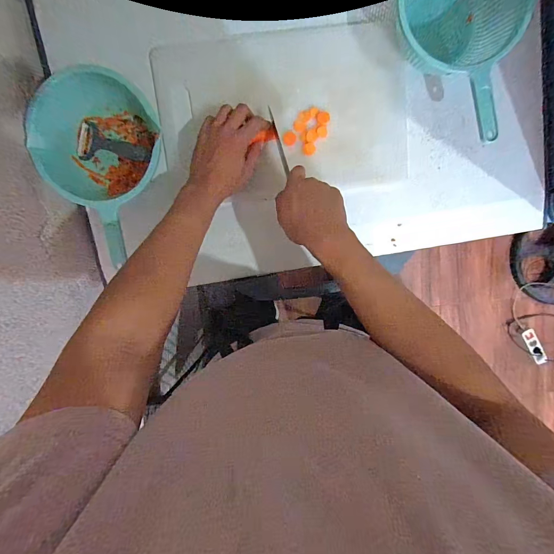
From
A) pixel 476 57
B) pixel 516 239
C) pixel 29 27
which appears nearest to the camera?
pixel 476 57

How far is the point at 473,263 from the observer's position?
1379mm

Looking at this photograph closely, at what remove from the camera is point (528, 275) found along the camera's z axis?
134.8 centimetres

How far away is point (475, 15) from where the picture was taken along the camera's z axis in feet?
1.510

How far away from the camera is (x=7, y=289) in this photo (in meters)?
0.423

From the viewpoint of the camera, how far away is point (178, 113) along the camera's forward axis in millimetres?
515

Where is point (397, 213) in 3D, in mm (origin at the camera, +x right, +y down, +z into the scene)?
(208, -110, 538)

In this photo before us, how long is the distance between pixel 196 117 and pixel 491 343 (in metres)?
1.533

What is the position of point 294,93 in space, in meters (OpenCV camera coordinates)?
(0.028, -0.300, 0.507)

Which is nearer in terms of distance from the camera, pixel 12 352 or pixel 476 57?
pixel 12 352

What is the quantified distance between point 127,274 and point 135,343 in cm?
7.9

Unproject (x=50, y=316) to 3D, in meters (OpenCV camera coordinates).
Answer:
(-0.357, 0.061, 0.494)

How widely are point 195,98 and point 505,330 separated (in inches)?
61.41

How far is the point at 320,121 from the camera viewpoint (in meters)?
0.509

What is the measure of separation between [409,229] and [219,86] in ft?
1.319

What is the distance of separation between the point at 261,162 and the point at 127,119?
23.4cm

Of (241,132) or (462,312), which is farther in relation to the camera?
(462,312)

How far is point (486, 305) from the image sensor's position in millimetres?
1400

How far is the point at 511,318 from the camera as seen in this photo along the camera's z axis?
4.585 ft

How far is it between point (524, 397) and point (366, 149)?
5.090 ft

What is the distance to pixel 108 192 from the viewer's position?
526 mm

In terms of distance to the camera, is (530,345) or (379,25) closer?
(379,25)

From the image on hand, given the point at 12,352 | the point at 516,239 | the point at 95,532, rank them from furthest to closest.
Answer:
the point at 516,239, the point at 12,352, the point at 95,532
